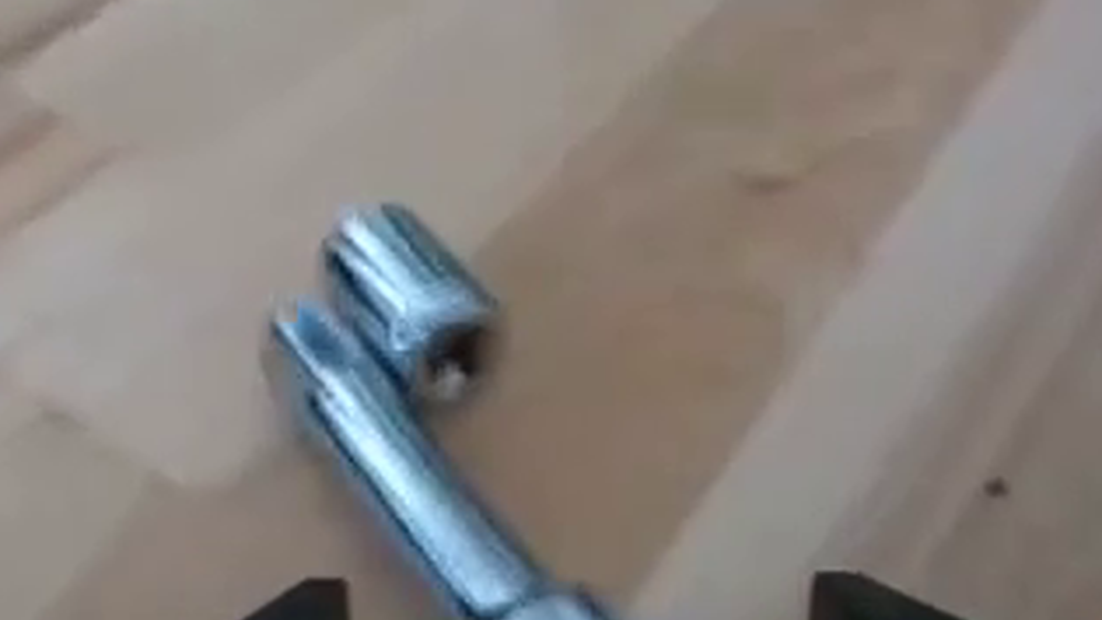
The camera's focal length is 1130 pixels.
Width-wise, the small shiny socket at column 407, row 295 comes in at 1.5 centimeters.
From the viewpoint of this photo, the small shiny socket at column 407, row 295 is 12.8 centimeters away.
